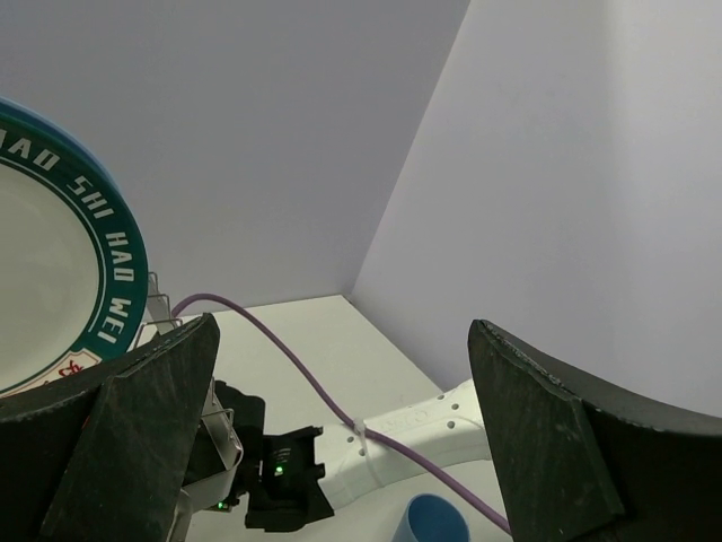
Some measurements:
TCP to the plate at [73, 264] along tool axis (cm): 9.8
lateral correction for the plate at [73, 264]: left
